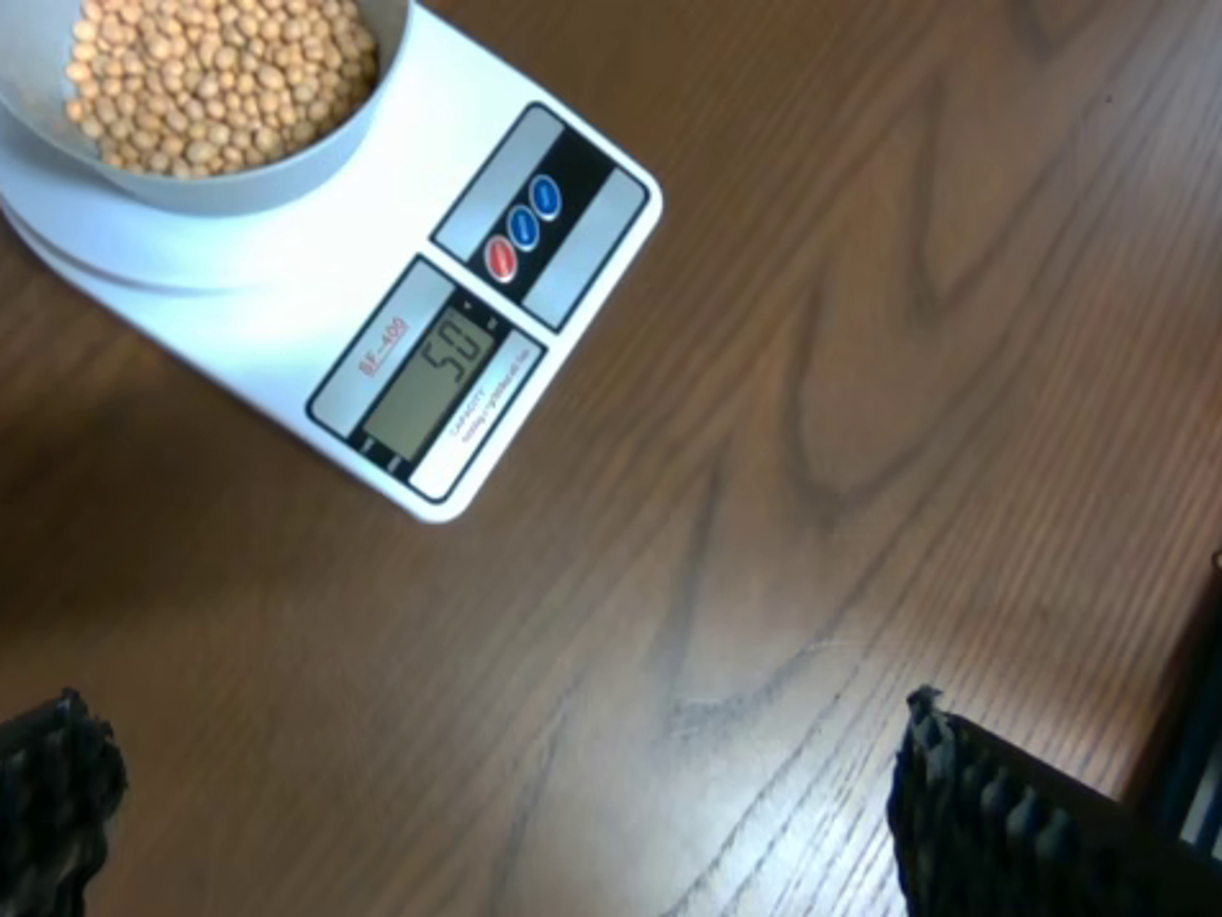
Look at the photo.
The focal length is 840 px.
Is the display wider than 4 cm in width? Return a boolean.
Answer:
False
With the display as the fixed target, is the bowl located at [24, 73] moved down or up in the image?
Answer:
down
To get the bowl located at [24, 73] onto the scale located at [383, 306], is the required image direction down or up?
Answer:
down
Is the display positioned on the right or on the left of the bowl located at [24, 73], as seen in the image?
Answer:
right
